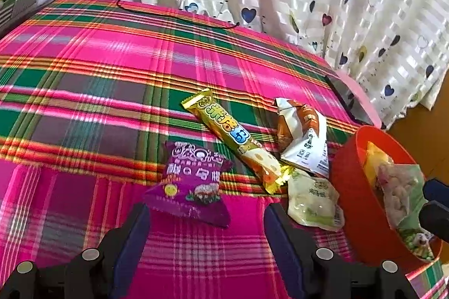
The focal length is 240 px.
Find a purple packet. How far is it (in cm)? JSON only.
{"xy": [192, 183], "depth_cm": 16.3}
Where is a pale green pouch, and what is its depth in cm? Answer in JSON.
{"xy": [313, 203], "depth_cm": 20.4}
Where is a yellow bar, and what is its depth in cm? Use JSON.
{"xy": [234, 139], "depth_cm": 23.0}
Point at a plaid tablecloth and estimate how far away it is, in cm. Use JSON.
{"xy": [72, 89], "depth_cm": 23.1}
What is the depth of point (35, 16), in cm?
32.5
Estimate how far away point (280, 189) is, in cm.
22.8
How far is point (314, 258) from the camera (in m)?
0.072
